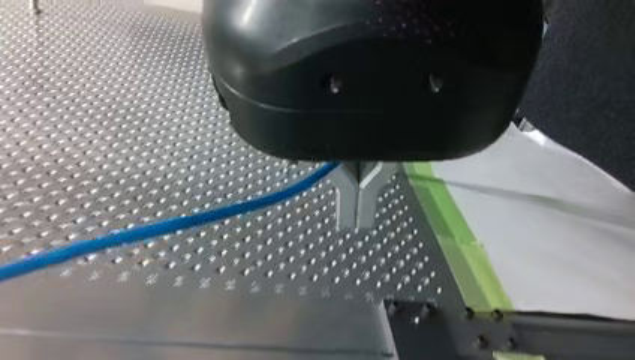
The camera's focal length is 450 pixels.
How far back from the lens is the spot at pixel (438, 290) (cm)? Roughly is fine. 43 centimetres.
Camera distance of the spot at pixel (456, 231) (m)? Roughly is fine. 0.51 metres.
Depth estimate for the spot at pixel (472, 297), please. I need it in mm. 428 millimetres.
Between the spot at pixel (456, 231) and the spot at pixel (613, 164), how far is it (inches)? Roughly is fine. 18 inches.
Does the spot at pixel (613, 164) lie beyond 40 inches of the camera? No.
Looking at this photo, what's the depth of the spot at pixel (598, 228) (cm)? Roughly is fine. 61 centimetres.
